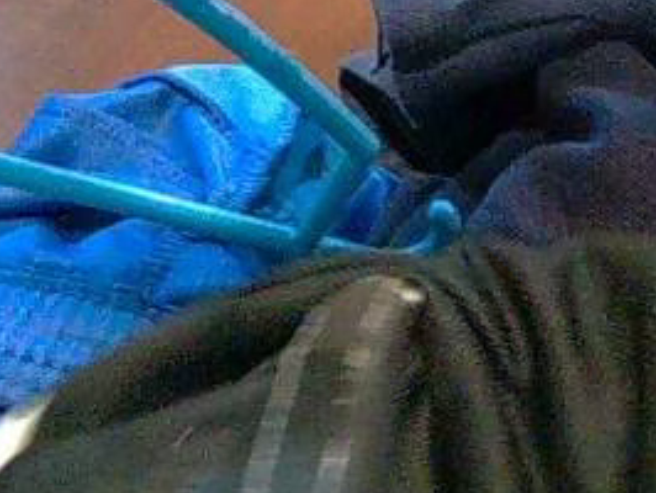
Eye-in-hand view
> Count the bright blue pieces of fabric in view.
One
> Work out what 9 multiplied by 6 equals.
9 multiplied by 6 equals 54.
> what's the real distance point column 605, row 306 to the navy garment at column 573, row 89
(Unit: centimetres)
17.0 centimetres.
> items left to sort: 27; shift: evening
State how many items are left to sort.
27 items
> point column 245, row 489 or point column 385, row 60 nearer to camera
Point column 245, row 489.
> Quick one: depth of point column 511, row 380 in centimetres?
10.4 centimetres.
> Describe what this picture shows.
Thin teal plastic bars lie among crumpled bright blue and dark fabrics, with a brown surface behind them.
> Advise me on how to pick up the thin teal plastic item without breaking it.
Grip a bar gently; don't bend it.
